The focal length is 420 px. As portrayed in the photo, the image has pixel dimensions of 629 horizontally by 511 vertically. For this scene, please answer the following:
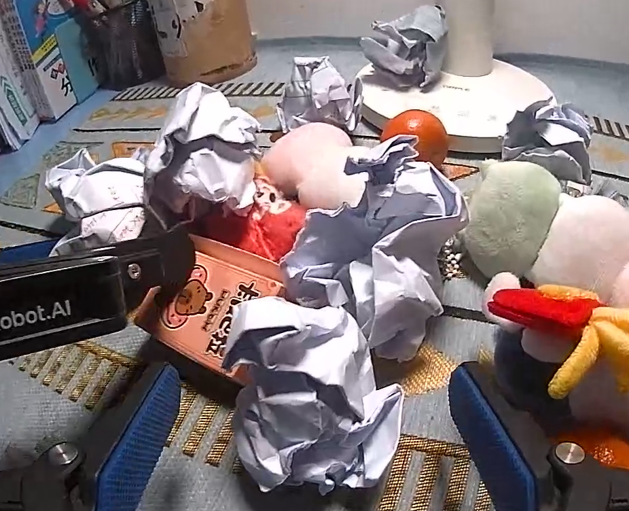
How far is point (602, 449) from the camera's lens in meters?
0.09

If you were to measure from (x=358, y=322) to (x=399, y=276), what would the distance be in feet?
0.07

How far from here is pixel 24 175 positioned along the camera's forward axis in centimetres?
31.2

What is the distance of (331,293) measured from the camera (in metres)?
0.15

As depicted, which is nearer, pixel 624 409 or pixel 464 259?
pixel 624 409

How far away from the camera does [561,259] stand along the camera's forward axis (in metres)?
0.15

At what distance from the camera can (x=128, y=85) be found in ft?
1.37

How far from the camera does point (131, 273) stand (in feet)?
0.43

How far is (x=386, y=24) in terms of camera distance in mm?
259

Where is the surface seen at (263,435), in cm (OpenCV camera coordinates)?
(-1.4, 5.1, 11.1)

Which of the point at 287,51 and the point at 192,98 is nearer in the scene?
the point at 192,98

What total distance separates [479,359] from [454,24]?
25.2 cm

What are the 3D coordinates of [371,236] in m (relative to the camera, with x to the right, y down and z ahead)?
(0.020, -0.007, 0.149)

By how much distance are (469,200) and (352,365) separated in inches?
4.12

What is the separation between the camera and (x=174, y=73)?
376 mm

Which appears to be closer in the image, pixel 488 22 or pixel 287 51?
pixel 488 22

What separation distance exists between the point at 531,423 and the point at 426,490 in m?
0.06

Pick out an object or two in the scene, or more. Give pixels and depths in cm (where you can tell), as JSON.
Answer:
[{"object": "plush chicken", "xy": [612, 346], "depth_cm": 8.3}, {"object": "bluish-white paper ball", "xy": [313, 400], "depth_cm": 10.4}, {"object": "orange", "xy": [602, 451]}]
